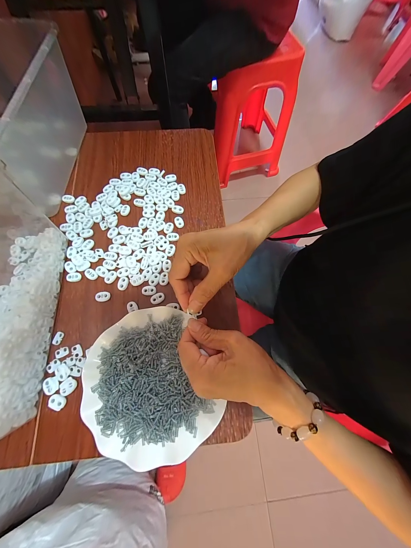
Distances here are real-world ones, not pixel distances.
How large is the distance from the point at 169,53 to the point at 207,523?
1.371 metres

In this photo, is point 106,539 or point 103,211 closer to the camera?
point 103,211

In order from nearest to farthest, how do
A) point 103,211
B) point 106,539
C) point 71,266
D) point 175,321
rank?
point 175,321
point 71,266
point 103,211
point 106,539

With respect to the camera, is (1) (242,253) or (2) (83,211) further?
(2) (83,211)

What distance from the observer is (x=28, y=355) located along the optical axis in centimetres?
25.4

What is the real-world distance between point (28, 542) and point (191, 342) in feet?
1.907

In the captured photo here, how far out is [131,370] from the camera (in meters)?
0.267

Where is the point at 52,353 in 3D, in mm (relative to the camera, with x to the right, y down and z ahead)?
(-225, 117, 289)

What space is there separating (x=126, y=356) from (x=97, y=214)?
0.254 metres

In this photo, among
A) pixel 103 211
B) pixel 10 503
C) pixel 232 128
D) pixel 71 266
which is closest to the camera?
pixel 71 266

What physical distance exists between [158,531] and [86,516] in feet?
0.534

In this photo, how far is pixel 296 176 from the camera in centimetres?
32.0

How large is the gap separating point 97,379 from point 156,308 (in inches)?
4.65

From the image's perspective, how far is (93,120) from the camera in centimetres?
49.3

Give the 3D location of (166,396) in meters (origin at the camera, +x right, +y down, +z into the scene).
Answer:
(-0.051, 0.163, 0.261)

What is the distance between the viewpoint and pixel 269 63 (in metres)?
0.644

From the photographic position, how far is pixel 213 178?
1.314ft

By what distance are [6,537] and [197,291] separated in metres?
0.637

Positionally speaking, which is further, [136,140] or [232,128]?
[232,128]

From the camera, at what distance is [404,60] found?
1.197 metres

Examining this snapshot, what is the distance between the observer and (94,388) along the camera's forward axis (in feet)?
0.856

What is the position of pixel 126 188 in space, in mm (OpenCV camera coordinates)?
(-151, -162, 373)

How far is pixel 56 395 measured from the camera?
271mm
